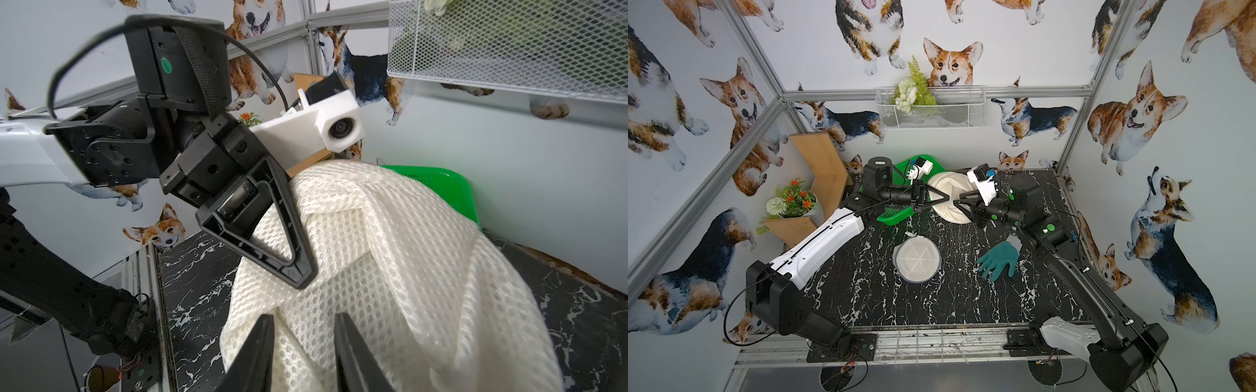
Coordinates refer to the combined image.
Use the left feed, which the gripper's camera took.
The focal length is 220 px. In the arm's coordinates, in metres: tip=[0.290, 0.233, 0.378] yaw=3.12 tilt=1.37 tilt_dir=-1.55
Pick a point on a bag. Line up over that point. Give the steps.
Bag: at (391, 271)
Spot straight below the gripper: (314, 344)
Offset right in the picture ≈ 0.041 m
Offset up in the picture ≈ 0.019 m
Picture right, in the arm's axes = (cos(yaw), sin(yaw)) = (cos(3.12), sin(3.12)) = (-1.000, 0.022)
Picture up, in the arm's axes = (-sin(yaw), cos(yaw)) = (-0.022, -1.000)
Move = offset right × picture right + offset up × picture up = 0.041 × (-1.000, 0.022) + 0.019 × (-0.022, -1.000) = (-0.041, -0.018) m
Target = tip + move = (0.290, 0.233) + (-0.041, -0.018) = (0.249, 0.215) m
Distance to move = √((-0.041)² + (-0.018)²) = 0.045 m
Already lined up (within 0.02 m)? 0.045 ≥ 0.02, so no
